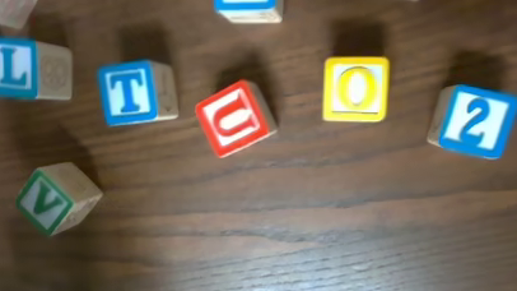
Operator: Any idea how wide the yellow block at 358,75 is, in millimetres? No need to be exact.
Robot: 30 mm
Operator: I'm curious how wide the red-lettered cube at 236,119 is. (in millimetres) No need to be exact.
Robot: 35 mm
Operator: In three-dimensional space, how far apart are the yellow block at 358,75 and the red-lettered cube at 236,119, in millimetres? No need to be exact.
Robot: 63 mm
